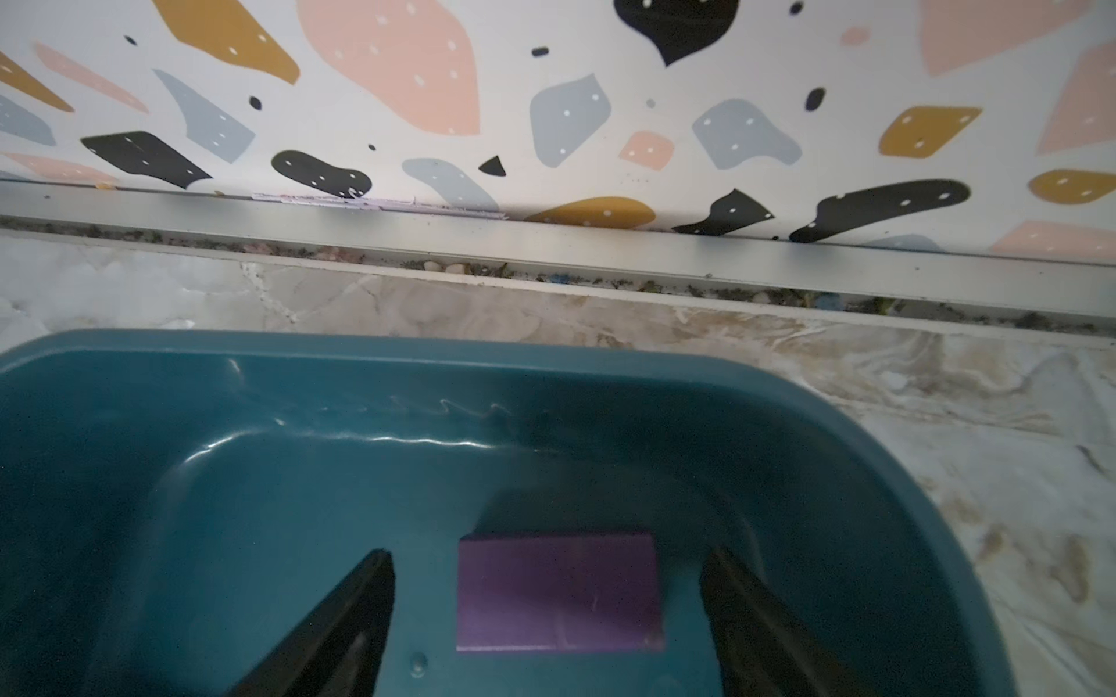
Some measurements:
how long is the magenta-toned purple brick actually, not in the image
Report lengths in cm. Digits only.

6.1

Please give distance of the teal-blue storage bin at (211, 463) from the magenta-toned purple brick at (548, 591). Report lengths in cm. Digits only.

13.5

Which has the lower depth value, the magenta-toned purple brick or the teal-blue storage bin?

magenta-toned purple brick

